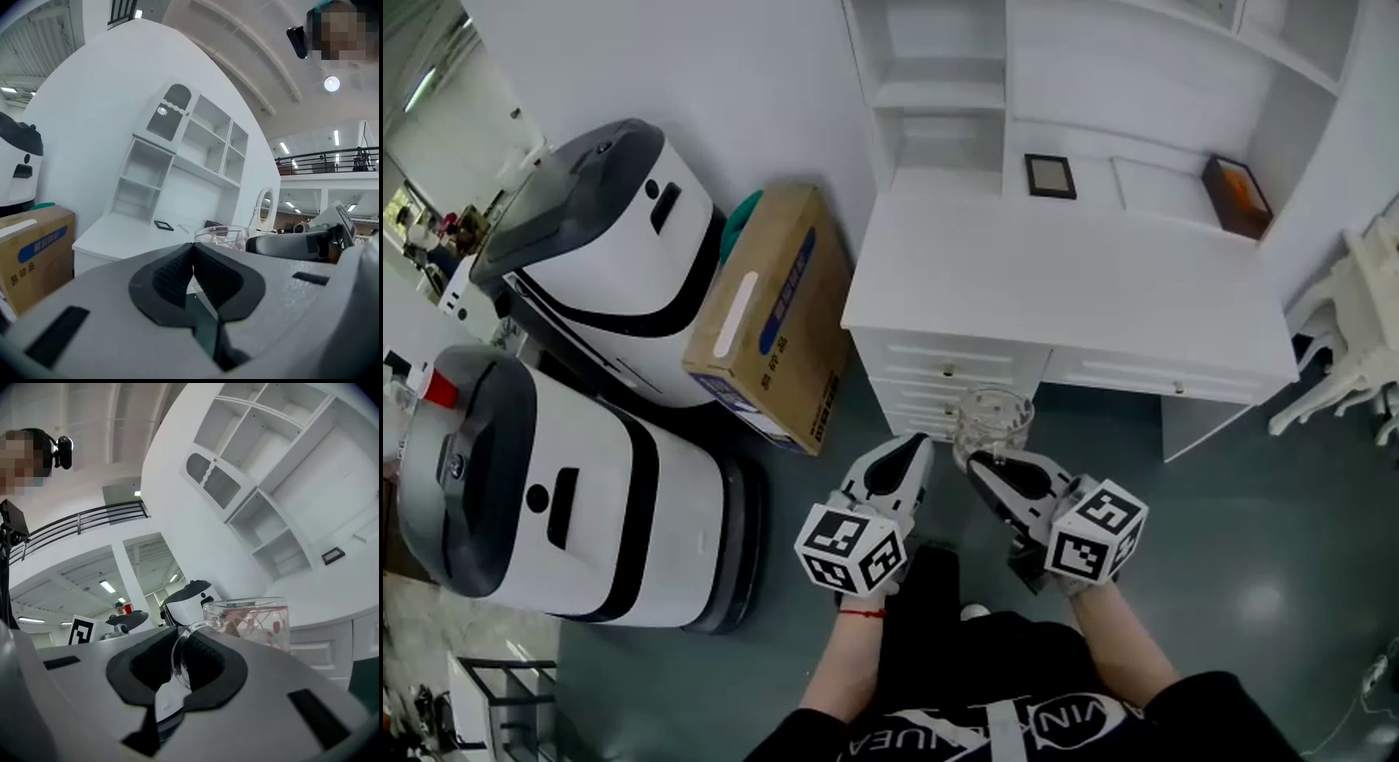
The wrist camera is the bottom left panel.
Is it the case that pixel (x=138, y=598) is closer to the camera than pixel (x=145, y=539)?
yes
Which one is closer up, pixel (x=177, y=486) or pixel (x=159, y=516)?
pixel (x=177, y=486)
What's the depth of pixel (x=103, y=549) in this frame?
~5.4 feet
